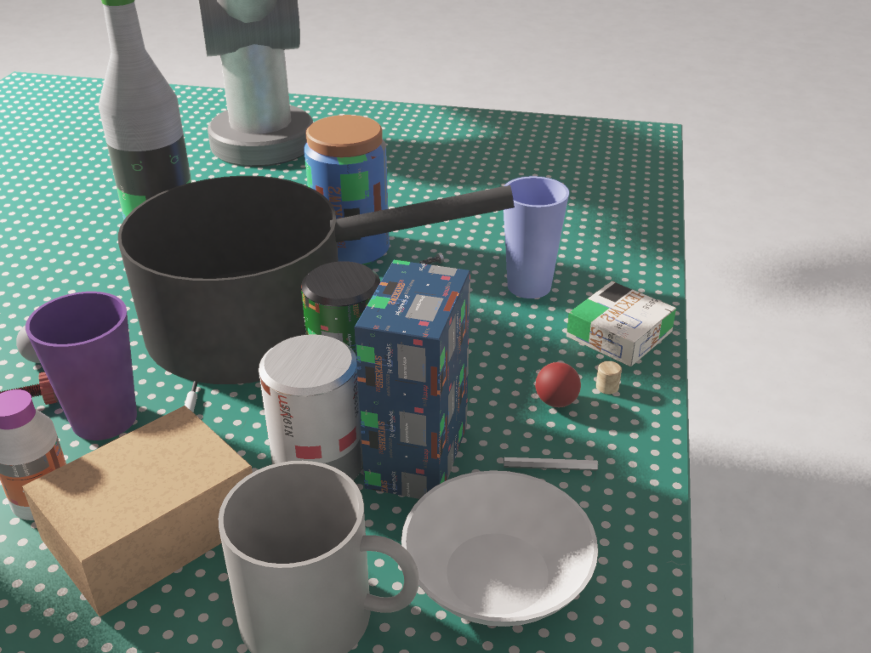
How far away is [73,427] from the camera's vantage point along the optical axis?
78.4cm

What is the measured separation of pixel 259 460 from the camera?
0.77 m

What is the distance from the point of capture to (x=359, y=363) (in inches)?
26.16

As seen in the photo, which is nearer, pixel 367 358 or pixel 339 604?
pixel 339 604

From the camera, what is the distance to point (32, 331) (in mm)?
743

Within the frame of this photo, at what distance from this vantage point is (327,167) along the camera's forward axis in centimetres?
94.2

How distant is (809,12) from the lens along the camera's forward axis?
4.42 metres

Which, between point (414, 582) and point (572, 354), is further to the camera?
point (572, 354)

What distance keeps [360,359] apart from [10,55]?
3903 millimetres

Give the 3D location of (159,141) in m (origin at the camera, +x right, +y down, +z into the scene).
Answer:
(-0.272, -0.182, 0.909)

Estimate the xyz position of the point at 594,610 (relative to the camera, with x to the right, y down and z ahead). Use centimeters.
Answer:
(11.1, 19.8, 64.3)

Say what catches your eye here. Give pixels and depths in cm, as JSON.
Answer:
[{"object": "pot", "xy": [241, 243], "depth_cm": 98.1}, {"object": "box", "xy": [136, 507], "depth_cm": 64.5}]

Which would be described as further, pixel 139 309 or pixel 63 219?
pixel 63 219

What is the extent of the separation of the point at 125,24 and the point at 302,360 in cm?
39.5

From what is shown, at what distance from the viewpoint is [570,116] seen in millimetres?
1356

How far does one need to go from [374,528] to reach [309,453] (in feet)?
0.25

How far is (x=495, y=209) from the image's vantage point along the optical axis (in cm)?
85.6

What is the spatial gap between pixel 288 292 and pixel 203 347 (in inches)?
3.61
